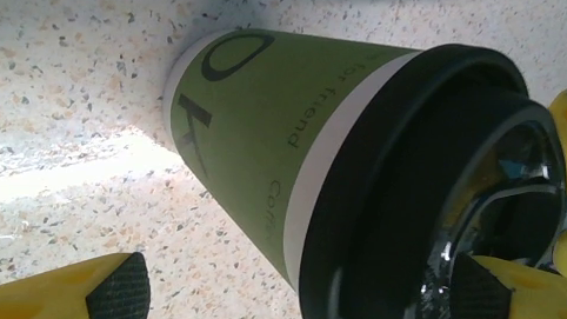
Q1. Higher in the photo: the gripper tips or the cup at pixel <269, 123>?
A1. the cup at pixel <269, 123>

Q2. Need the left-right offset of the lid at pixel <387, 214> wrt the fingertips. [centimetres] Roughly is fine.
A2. right: 2 centimetres

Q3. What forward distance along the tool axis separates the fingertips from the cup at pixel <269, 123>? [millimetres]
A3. about 39 millimetres

